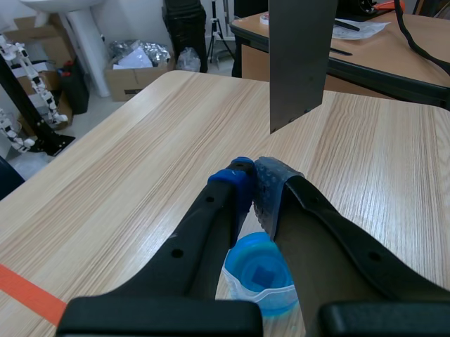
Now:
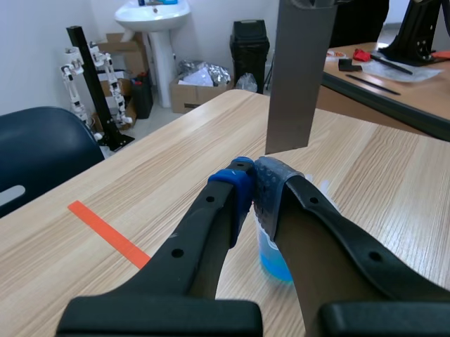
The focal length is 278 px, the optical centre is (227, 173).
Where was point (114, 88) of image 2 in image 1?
[37, 83]
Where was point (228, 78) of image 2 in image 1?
[168, 56]
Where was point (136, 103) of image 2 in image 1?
[68, 97]
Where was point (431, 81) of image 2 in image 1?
[379, 36]
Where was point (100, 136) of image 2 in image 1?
[31, 142]
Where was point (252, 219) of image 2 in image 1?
hidden
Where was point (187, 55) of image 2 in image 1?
[117, 34]
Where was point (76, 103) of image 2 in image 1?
out of view
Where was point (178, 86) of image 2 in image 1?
[114, 71]
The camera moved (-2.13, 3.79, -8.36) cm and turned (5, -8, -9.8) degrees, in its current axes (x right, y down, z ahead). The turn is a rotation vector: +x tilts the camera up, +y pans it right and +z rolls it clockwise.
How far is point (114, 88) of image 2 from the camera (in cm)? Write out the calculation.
Match in image 1: (37, 83)
Lens distortion: small
With the camera's turn undone = (37, 83) rotated by (-5, 8, 9.8) degrees = (107, 90)
Disparity in x = 107 - 114 = -7 px, too small to triangulate
Depth by eye: about 196.7 cm
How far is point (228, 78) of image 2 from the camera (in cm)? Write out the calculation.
Match in image 1: (168, 56)
Lens distortion: small
With the camera's turn undone = (168, 56) rotated by (-5, 8, 9.8) degrees = (226, 80)
Disparity in x = 226 - 228 = -2 px, too small to triangulate
Depth by eye: about 244.1 cm
